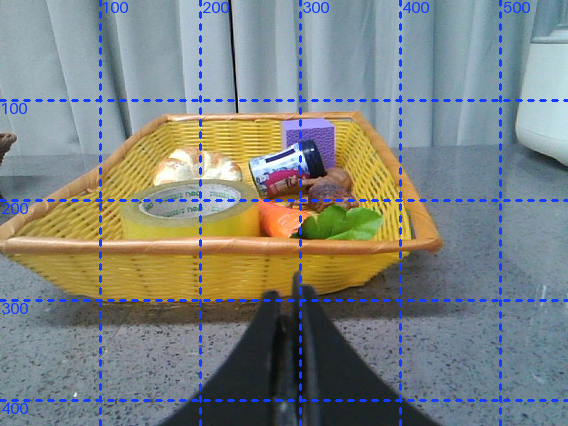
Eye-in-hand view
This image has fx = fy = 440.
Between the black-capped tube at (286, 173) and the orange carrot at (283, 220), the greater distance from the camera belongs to the black-capped tube.
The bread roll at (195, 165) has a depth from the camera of 49.5 cm.
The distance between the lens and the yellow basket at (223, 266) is 28.6 cm.
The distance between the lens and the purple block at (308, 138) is 52.3 cm.
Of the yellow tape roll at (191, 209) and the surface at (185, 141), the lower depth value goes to the yellow tape roll at (191, 209).
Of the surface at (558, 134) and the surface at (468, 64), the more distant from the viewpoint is the surface at (468, 64).
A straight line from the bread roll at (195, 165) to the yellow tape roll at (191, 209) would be 10.8 cm long.
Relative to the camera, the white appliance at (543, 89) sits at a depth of 59.6 cm.
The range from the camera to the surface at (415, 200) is 31.7 cm.
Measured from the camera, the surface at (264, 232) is 38.4 cm away.
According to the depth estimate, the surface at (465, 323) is 28.4 cm from the camera.
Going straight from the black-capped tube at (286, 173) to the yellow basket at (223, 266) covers 20.7 cm.
